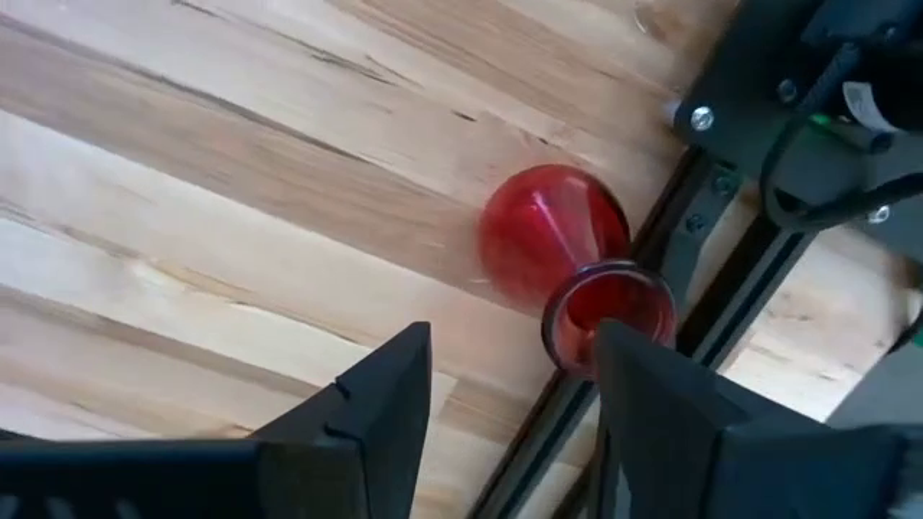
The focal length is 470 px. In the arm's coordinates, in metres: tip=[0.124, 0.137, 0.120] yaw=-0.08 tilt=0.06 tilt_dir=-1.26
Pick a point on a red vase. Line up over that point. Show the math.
Red vase: at (553, 231)
Where the gripper would land: (487, 187)
Error right in the image ≈ 0.026 m
Error up in the image ≈ -0.008 m
Image right, in the arm's axes = (cos(yaw), sin(yaw)) = (cos(-0.08), sin(-0.08)) = (0.997, -0.080)
Image up, in the arm's axes = (-sin(yaw), cos(yaw)) = (0.080, 0.997)
Move = error right · image right + error up · image up = 0.026 · (0.997, -0.080) + (-0.008) · (0.080, 0.997) = (0.025, -0.010) m
Target = tip + move = (0.124, 0.137) + (0.025, -0.010) = (0.149, 0.127) m
Distance to move = √(0.025² + (-0.010)²) = 0.027 m
Already lined up (within 0.02 m)? 0.027 ≥ 0.02, so no
